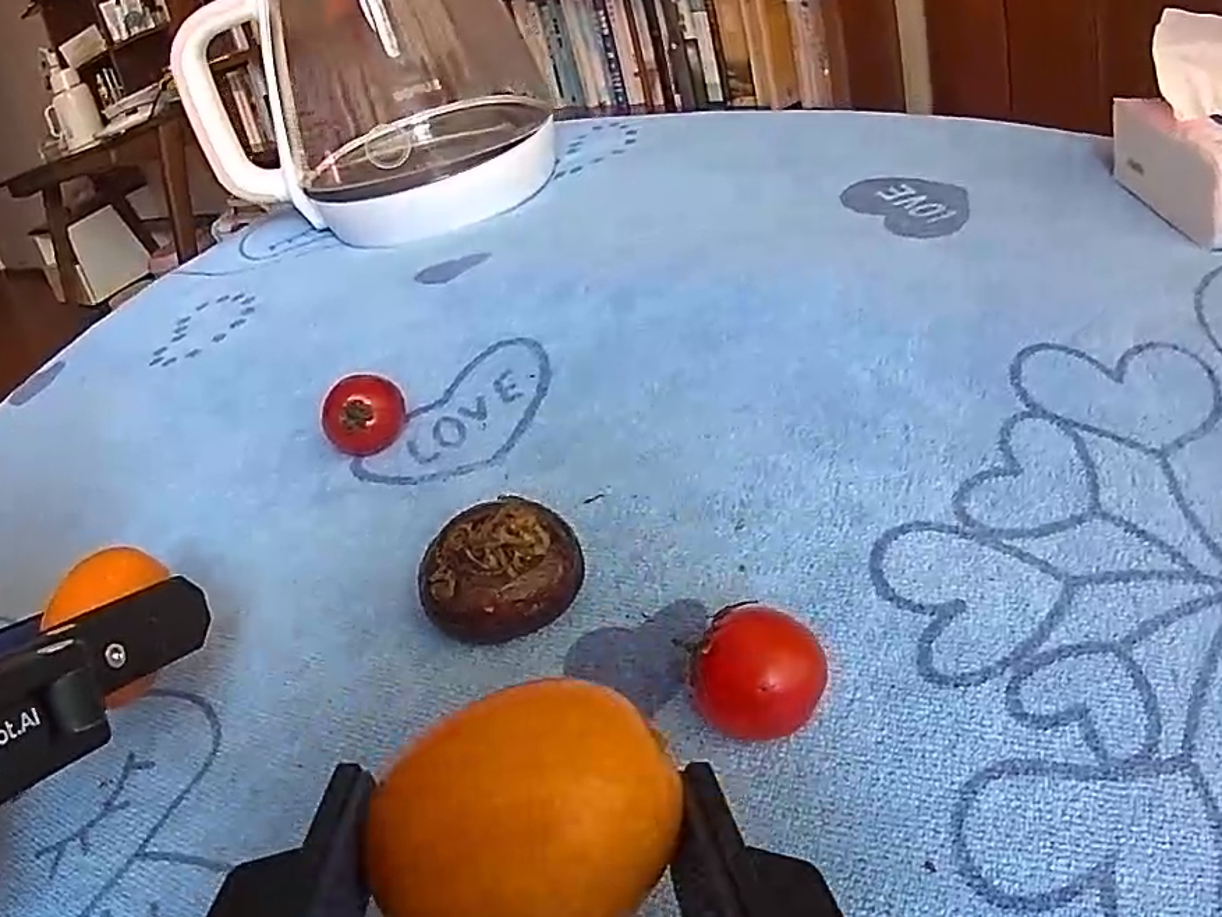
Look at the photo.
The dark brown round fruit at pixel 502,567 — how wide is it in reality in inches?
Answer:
Roughly 1.6 inches
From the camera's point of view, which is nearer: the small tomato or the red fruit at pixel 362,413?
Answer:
The small tomato
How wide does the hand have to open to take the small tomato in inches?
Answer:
Roughly 1.1 inches
